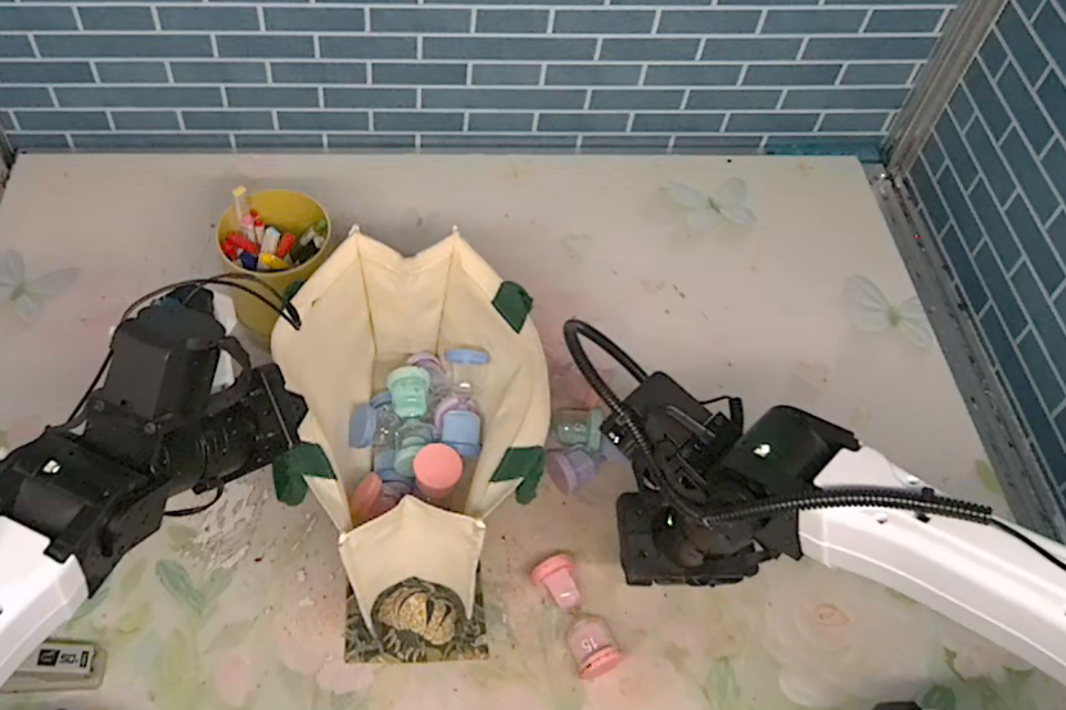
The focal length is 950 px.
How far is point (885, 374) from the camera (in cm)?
103.3
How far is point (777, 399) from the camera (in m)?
1.008
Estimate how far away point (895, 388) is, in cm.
103.3
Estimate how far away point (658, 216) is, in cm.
119.1
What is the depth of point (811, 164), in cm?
125.0
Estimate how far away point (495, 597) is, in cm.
87.1
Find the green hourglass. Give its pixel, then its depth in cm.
(409, 384), 92.8 cm
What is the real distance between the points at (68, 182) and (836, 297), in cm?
95.4
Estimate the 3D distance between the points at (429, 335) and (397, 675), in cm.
32.4
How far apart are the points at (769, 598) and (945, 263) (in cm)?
54.7
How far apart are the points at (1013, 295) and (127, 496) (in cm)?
97.6
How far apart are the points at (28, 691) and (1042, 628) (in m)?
0.756
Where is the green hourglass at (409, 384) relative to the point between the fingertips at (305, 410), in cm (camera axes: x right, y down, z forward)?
8.5, 0.2, 14.8
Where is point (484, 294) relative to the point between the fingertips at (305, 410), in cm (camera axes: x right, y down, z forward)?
15.4, -9.0, 8.1
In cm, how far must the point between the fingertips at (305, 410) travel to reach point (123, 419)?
22.5
